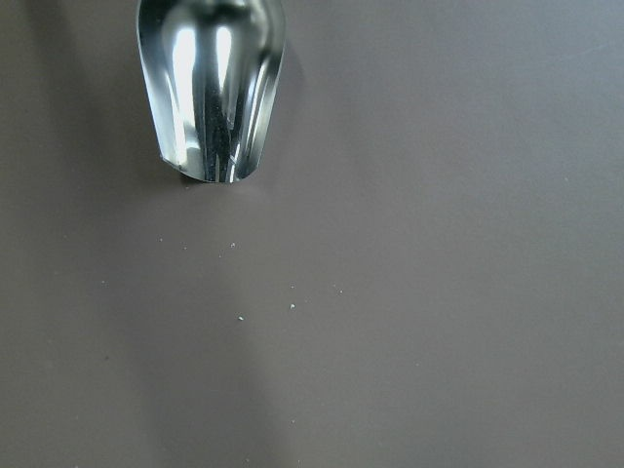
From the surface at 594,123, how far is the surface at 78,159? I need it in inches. approx. 15.2 in
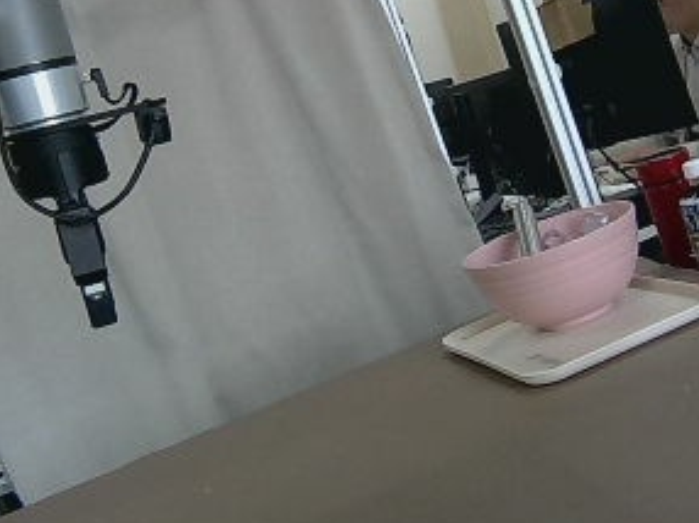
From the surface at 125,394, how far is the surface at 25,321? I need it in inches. approx. 8.0 in
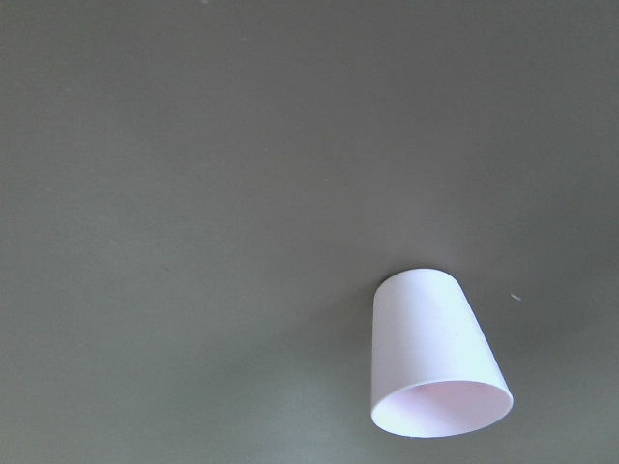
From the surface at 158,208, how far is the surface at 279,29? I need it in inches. approx. 4.7 in
